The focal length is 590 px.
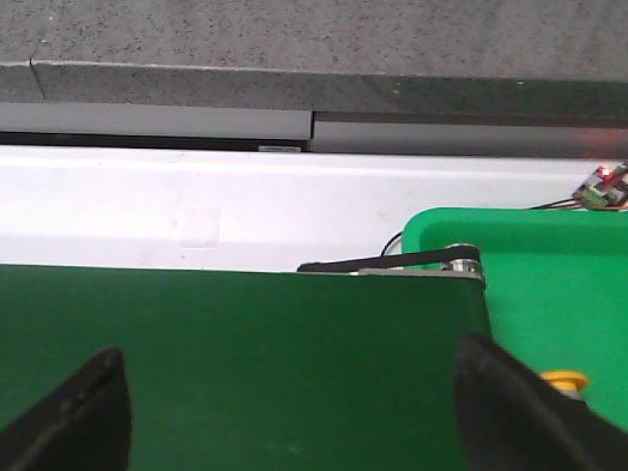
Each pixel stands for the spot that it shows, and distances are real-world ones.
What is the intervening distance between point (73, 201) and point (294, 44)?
22.5 cm

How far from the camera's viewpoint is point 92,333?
343 millimetres

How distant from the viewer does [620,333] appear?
0.438 m

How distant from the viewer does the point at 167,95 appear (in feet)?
1.558

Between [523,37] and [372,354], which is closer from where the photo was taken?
[372,354]

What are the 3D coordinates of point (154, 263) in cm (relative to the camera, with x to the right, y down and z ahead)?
(-12.4, 2.1, 45.2)

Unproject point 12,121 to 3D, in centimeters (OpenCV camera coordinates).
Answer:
(-27.2, -10.3, 52.2)

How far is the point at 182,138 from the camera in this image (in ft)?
1.765

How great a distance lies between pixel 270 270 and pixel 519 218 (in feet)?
0.633

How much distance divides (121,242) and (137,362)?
154 millimetres

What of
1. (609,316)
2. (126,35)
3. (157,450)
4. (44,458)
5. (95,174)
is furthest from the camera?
(95,174)

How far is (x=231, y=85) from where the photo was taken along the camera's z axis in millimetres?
468

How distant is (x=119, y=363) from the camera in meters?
0.104

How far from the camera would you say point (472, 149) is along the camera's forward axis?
0.542 meters

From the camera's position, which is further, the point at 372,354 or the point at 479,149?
the point at 479,149

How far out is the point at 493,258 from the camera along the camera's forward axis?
46.7cm

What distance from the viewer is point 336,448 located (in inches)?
12.26

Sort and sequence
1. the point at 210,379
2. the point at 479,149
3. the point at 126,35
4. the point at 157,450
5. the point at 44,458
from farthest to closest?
the point at 479,149 → the point at 126,35 → the point at 210,379 → the point at 157,450 → the point at 44,458

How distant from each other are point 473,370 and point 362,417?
23.2 cm

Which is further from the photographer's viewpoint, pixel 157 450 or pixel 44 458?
pixel 157 450

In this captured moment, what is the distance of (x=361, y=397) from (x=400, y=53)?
0.922 ft

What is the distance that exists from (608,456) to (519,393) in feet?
0.057

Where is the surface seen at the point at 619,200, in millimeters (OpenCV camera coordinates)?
(248, -29, 498)
